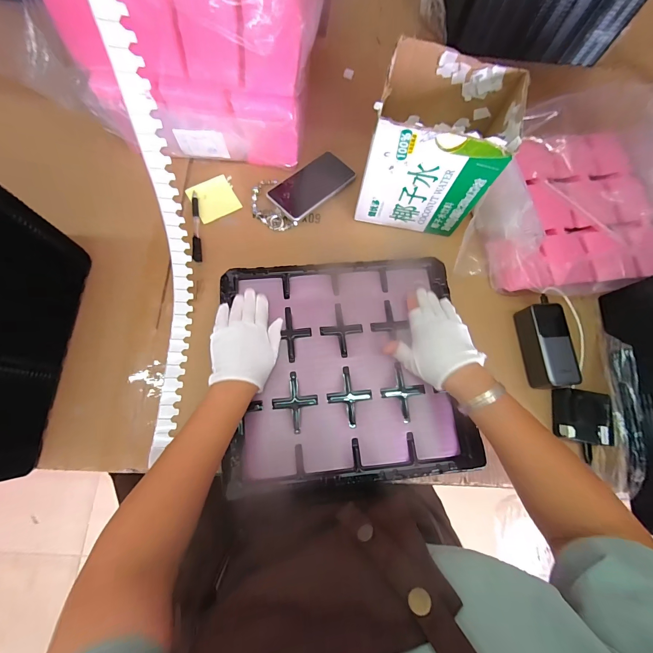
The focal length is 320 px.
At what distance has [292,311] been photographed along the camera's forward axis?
523 millimetres

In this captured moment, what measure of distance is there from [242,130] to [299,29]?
171 mm

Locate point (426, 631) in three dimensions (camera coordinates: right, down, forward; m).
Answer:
(0.069, 0.212, 0.225)

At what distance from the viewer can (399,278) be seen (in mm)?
543

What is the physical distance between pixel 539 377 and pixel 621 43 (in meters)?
0.854

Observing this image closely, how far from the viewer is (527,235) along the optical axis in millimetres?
497

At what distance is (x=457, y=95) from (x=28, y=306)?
2.197ft

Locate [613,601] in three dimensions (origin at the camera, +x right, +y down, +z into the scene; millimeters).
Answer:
(196, 188, 221)

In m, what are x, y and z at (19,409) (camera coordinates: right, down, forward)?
(-0.399, 0.108, 0.420)

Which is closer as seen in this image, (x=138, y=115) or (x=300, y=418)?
(x=138, y=115)

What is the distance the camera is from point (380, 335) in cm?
51.7

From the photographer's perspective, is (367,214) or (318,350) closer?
(318,350)

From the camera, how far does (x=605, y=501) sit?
346mm

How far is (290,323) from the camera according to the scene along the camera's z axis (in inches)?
20.37

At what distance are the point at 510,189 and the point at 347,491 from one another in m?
0.509

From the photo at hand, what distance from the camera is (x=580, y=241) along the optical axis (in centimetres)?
57.1

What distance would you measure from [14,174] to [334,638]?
94.5cm

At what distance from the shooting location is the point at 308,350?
1.650 feet

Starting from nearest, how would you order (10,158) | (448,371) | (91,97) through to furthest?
(448,371) < (91,97) < (10,158)

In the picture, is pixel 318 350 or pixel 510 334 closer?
pixel 318 350

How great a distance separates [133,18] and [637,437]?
34.85 inches

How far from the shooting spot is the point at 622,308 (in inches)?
21.28

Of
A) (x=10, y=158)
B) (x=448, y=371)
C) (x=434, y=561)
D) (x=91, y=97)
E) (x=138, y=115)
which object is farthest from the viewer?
(x=10, y=158)
